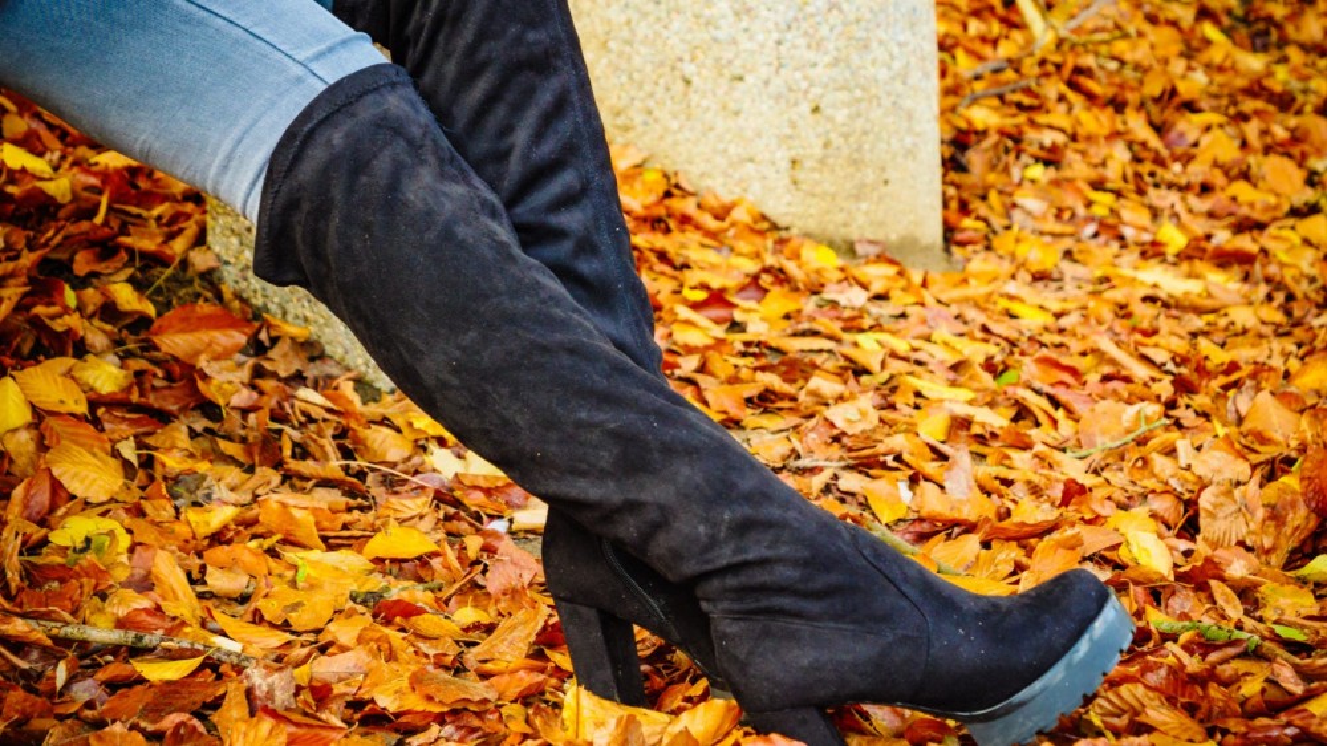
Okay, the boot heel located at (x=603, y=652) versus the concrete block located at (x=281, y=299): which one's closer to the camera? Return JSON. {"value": "boot heel"}
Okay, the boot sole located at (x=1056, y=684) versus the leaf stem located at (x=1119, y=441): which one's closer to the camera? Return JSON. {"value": "boot sole"}
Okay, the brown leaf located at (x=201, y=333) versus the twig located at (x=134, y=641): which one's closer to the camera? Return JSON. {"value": "twig"}
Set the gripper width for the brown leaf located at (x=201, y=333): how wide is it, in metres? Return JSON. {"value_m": 0.04}
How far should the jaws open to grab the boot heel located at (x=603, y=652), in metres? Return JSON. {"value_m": 0.04}
